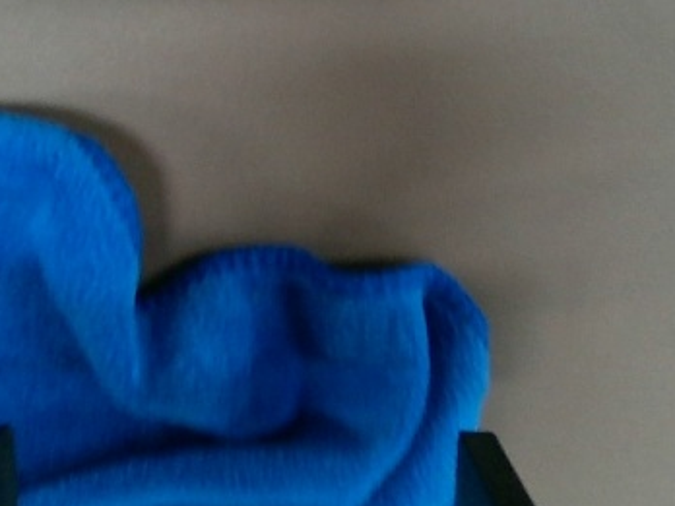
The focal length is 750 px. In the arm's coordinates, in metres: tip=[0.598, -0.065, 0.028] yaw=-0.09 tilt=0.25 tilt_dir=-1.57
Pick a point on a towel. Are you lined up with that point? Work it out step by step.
Towel: at (115, 423)
Where the gripper would land: (244, 387)
Offset right in the image ≈ -0.033 m
Offset up in the image ≈ -0.011 m
Image right, in the arm's axes = (cos(yaw), sin(yaw)) = (cos(-0.09), sin(-0.09)) = (0.996, -0.090)
Image up, in the arm's axes = (-sin(yaw), cos(yaw)) = (0.090, 0.996)
Move = offset right × image right + offset up × image up = -0.033 × (0.996, -0.090) + (-0.011) × (0.090, 0.996) = (-0.034, -0.008) m
Target = tip + move = (0.598, -0.065) + (-0.034, -0.008) = (0.564, -0.073) m
Distance to move = √((-0.034)² + (-0.008)²) = 0.035 m
Lined up (within 0.02 m)? 0.035 ≥ 0.02, so no
